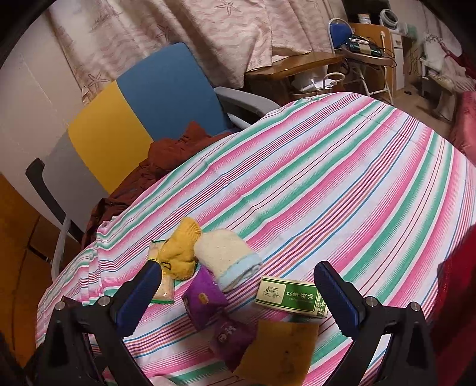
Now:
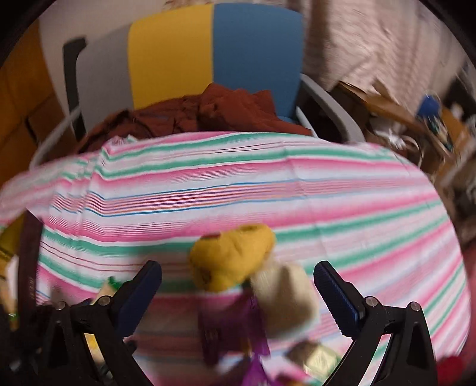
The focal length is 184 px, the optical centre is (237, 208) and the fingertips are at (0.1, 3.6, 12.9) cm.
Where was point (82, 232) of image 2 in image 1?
[104, 285]
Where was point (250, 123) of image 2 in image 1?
[176, 159]
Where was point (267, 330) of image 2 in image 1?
[218, 284]
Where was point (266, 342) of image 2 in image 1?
[223, 294]
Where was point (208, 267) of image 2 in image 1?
[165, 259]
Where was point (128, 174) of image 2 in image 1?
[119, 239]
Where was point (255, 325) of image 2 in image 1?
[212, 286]
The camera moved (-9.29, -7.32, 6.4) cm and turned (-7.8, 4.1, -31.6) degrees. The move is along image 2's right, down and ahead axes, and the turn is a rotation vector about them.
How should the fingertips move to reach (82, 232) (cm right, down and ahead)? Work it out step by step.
In image 1: (104, 285)
Lens distortion: too large to triangulate
Estimated depth ≈ 18.5 cm
Right of the camera ≈ -21.3 cm
Down from the camera ≈ 3.3 cm
Offset = (right, down, depth) - fingertips = (-21.3, 3.3, 18.5) - (0.1, 3.6, 12.9) = (-21.4, -0.3, 5.6) cm
If I closed now, would that point be between the fingertips? no
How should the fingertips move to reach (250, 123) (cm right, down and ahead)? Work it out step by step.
In image 1: (176, 159)
Lens distortion: small
Corrected for the turn = (176, 159) rotated by (7.8, -4.1, 31.6) degrees = (203, 100)
Shift in x = 203 - 250 = -47 px
Pixels from centre = 203 - 237 = -34 px
Depth = (focal length · move right - pixels from centre · move ahead) / shift = (184 · (-9.29) - (-34) · 6.4) / (-47) = (-1709.36 - (-217.6)) / (-47) = -1491.76 / (-47) = 31.7 cm
Right of the camera ≈ 2.4 cm
Down from the camera ≈ -16.0 cm
Offset = (right, down, depth) - fingertips = (2.4, -16.0, 31.7) - (0.1, 3.6, 12.9) = (2.3, -19.6, 18.8) cm
If I closed now, would that point be between the fingertips? no
